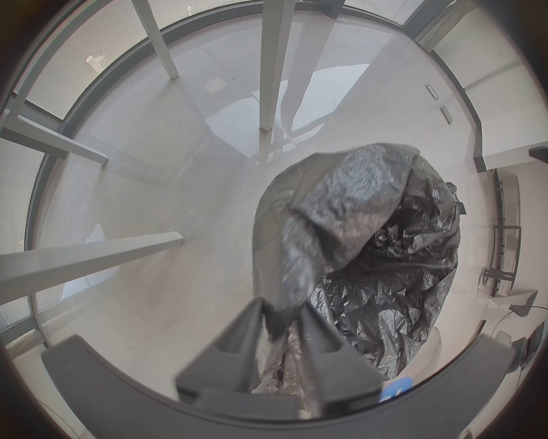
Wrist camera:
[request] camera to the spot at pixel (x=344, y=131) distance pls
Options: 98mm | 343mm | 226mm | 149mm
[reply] 343mm
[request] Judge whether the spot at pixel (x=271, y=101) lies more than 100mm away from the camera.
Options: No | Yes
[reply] Yes
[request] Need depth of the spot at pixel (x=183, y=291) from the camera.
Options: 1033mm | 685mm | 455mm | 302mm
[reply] 302mm
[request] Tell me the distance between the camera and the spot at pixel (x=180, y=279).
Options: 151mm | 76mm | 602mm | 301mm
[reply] 301mm
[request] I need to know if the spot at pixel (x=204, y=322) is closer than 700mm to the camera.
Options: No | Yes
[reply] Yes
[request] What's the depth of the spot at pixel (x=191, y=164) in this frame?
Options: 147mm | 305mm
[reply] 305mm
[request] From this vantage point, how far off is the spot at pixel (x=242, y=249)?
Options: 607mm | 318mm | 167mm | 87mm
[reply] 318mm
